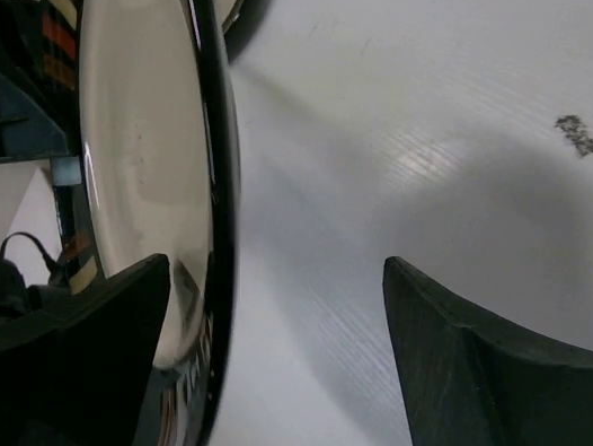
Prompt: The spot at (264, 191) is less than 840mm from camera, true?
Response: Yes.

Prompt: Between the spot at (69, 16) and the spot at (220, 445), what's the distance (mm)?
Response: About 350mm.

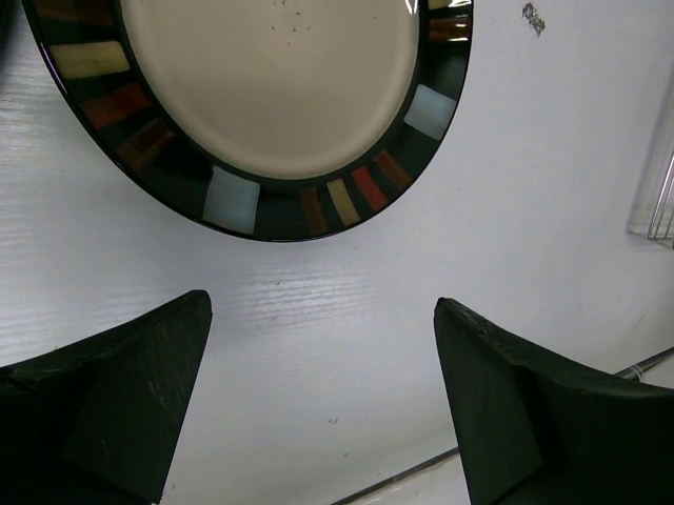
Prompt: The spot at (397, 76) is less than 400mm from camera, true?
Response: Yes.

Prompt: Between the spot at (466, 467) and the spot at (217, 331), what's the distance (mm)?
Response: About 170mm.

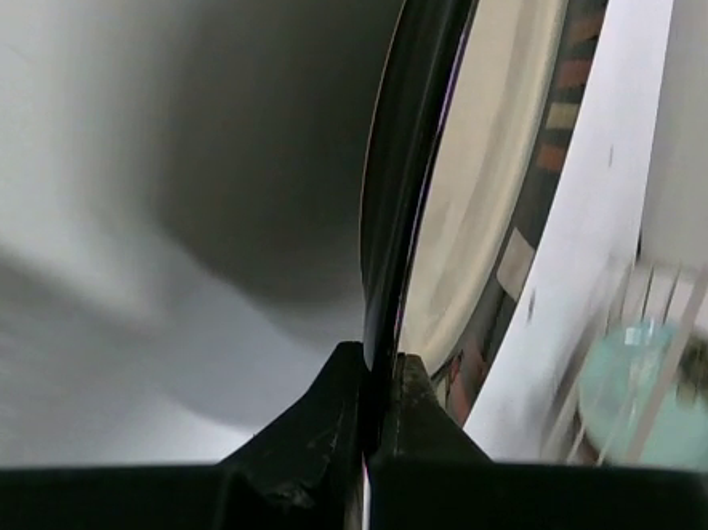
Prompt: The spot at (655, 359) is less than 1000mm from camera, true?
Response: Yes.

Prompt: Between the spot at (655, 359) and the spot at (111, 492), what's the distance (mm)?
Response: About 786mm.

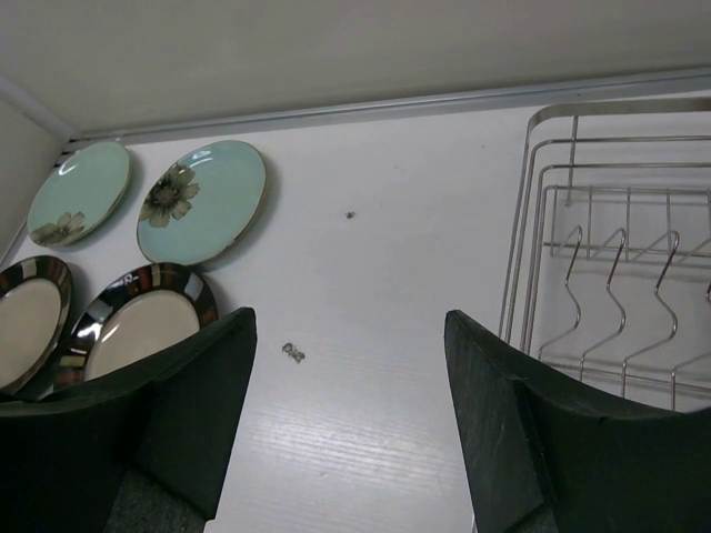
Prompt: The spot at (516, 126) is less than 200mm from camera, true?
Response: No.

Prompt: Between the spot at (338, 103) and the spot at (556, 383), what's the distance (mm)?
Response: About 576mm.

